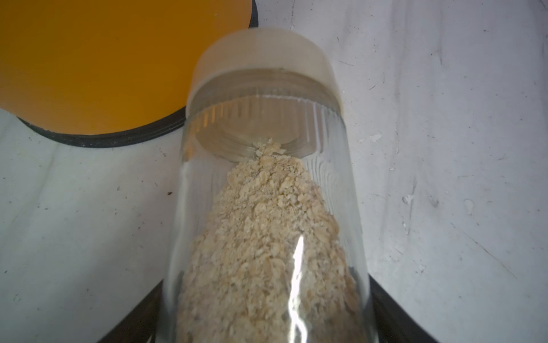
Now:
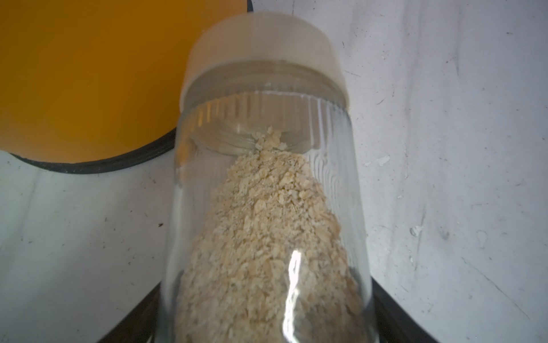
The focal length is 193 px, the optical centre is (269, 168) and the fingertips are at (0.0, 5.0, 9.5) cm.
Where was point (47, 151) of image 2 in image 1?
[65, 124]
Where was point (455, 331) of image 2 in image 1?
[448, 291]
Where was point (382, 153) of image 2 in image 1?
[375, 131]
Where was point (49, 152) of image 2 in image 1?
[67, 125]
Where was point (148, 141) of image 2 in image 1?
[160, 117]
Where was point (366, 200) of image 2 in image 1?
[360, 172]
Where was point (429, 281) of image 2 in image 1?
[421, 244]
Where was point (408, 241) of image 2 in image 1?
[400, 208]
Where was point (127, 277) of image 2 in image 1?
[136, 240]
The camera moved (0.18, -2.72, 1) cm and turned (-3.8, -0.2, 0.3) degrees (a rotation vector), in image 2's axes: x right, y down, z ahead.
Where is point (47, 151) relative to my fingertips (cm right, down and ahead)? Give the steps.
Match in image 1: (65, 124)
Lens distortion: small
With the camera's turn undone = (65, 124) rotated by (3.8, 0.2, -0.3) degrees = (63, 112)
Shift in y = 112 − 151 = -39 px
Pixels from centre = 112 − 168 = -56 px
Depth = (focal length × move down − pixels from centre × move ahead) ÷ shift = (193 × (-2.72) − (-56) × 1) ÷ (-39) = (-524.96 − (-56)) ÷ (-39) = -468.96 ÷ (-39) = 12.0 cm
Right of the camera = (x − centre x) × depth ÷ focal length = (47 − 269) × 12.0 ÷ 193 = -13.8 cm
Down from the camera = (y − centre y) × depth ÷ focal length = (151 − 168) × 12.0 ÷ 193 = -1.1 cm
From the fingertips = (right, down, depth) − fingertips = (-13.8, -1.1, 12.0) − (0.0, 5.0, 9.5) = (-13.8, -6.1, 2.5) cm
Between the fingers? no
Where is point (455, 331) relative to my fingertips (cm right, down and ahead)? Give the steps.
Match in image 1: (448, 291)
Lens distortion: small
With the camera's turn undone = (448, 291) rotated by (3.8, 0.2, -0.3) degrees = (443, 273)
Shift in y = 273 − 331 = -58 px
Pixels from centre = 273 − 168 = 105 px
Depth = (focal length × move down − pixels from centre × move ahead) ÷ shift = (193 × (-2.72) − 105 × 1) ÷ (-58) = (-524.96 − 105) ÷ (-58) = -629.96 ÷ (-58) = 10.9 cm
Right of the camera ≈ 10.5 cm
Down from the camera ≈ 8.6 cm
From the fingertips = (right, down, depth) − fingertips = (10.5, 8.6, 10.9) − (0.0, 5.0, 9.5) = (10.5, 3.6, 1.4) cm
Between the fingers? no
